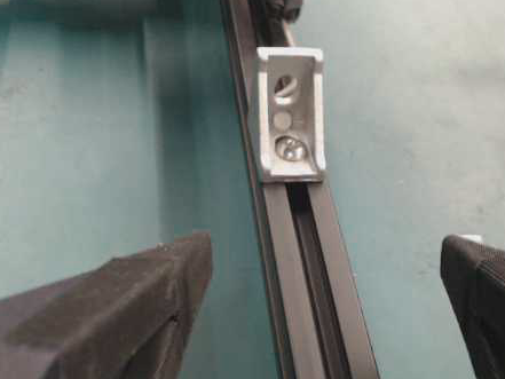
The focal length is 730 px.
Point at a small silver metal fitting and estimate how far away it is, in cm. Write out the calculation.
Location: (286, 118)
Endpoints: (285, 46), (288, 180)
Span in the image = sqrt((288 - 285)**2 + (180 - 46)**2) = 134 px
True span ~ 3.8 cm
Distance = focal length * true span / span in the image = 730 * 3.8 / 134 = 20.7 cm
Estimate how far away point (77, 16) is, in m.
0.312
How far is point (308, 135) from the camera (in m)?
0.213
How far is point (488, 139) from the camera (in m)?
0.303
